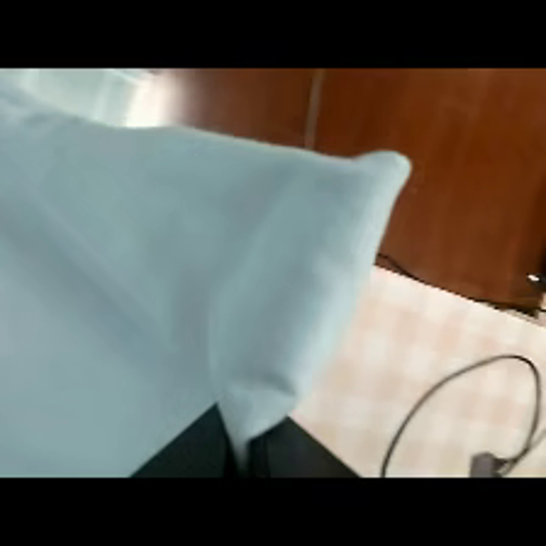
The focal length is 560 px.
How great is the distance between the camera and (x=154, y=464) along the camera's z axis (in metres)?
0.140

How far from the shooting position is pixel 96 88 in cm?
43.5
